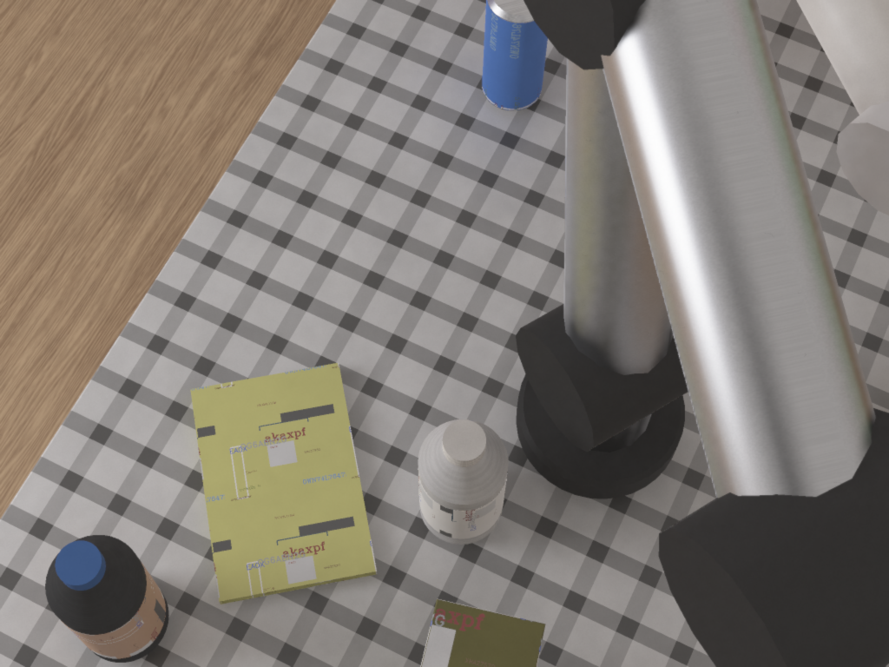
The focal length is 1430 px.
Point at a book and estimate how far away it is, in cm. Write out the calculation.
Pixel: (281, 484)
Endpoints: (260, 377), (298, 589)
Span in the image = √((298 − 260)² + (589 − 377)²) = 215 px
Real span ≈ 17.5 cm
Distance from the camera = focal length × real span ÷ span in the image = 1430 × 17.5 ÷ 215 = 116.4 cm
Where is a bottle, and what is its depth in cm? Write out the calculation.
Pixel: (462, 480)
Endpoints: (418, 482), (505, 482)
Span in the image = 505 − 418 = 87 px
Real span ≈ 6.1 cm
Distance from the camera = focal length × real span ÷ span in the image = 1430 × 6.1 ÷ 87 = 100.3 cm
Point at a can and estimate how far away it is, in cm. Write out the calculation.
Pixel: (512, 56)
Endpoints: (484, 53), (545, 57)
Span in the image = √((545 − 484)² + (57 − 53)²) = 61 px
Real span ≈ 5.2 cm
Distance from the camera = focal length × real span ÷ span in the image = 1430 × 5.2 ÷ 61 = 121.9 cm
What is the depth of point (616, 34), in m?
0.640
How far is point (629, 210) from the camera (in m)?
0.806
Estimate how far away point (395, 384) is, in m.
1.151
